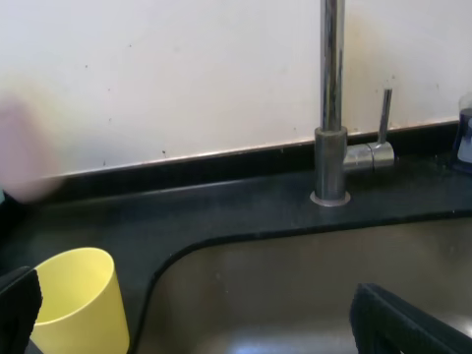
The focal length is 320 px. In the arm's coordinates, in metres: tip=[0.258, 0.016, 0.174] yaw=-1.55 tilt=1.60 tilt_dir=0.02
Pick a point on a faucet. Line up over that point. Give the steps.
Faucet: pixel (331, 98)
Going straight down, the gripper lands: below the image
Error right in the image ~ 0.139 m
Error up in the image ~ 0.285 m
Image right, in the arm's axes = (cos(yaw), sin(yaw)) = (cos(-1.55), sin(-1.55)) = (0.021, -1.000)
Image up, in the arm's axes = (-sin(yaw), cos(yaw)) = (1.000, 0.021)
Move = error right * image right + error up * image up = 0.139 * (0.021, -1.000) + 0.285 * (1.000, 0.021) = (0.288, -0.133) m
Target = tip + move = (0.258, 0.016) + (0.288, -0.133) = (0.546, -0.117) m
Distance to move = sqrt(0.288**2 + (-0.133)**2) = 0.317 m
Lined up before the move (within 0.02 m)? 0.317 >= 0.02, so no
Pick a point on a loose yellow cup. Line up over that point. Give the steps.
Loose yellow cup: pixel (79, 294)
Going straight down, the gripper lands: below the image
Error right in the image ~ -0.127 m
Error up in the image ~ 0.127 m
Image right, in the arm's axes = (cos(yaw), sin(yaw)) = (cos(-1.55), sin(-1.55)) = (0.021, -1.000)
Image up, in the arm's axes = (-sin(yaw), cos(yaw)) = (1.000, 0.021)
Move = error right * image right + error up * image up = -0.127 * (0.021, -1.000) + 0.127 * (1.000, 0.021) = (0.124, 0.130) m
Target = tip + move = (0.258, 0.016) + (0.124, 0.130) = (0.382, 0.146) m
Distance to move = sqrt(0.124**2 + 0.130**2) = 0.180 m
Lined up before the move (within 0.02 m)? 0.180 >= 0.02, so no
